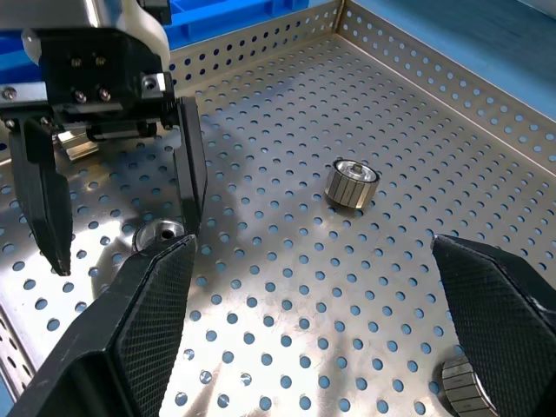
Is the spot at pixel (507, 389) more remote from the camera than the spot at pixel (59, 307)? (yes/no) No.
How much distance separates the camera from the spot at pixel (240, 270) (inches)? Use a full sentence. The image puts the spot at pixel (240, 270) at a depth of 8.5 inches.
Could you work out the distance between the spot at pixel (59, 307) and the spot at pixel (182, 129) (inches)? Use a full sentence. The direct distance between the spot at pixel (59, 307) and the spot at pixel (182, 129) works out to 4.7 inches.
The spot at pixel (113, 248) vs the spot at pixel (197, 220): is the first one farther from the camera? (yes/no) Yes.
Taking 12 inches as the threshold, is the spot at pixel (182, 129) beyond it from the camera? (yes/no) No.
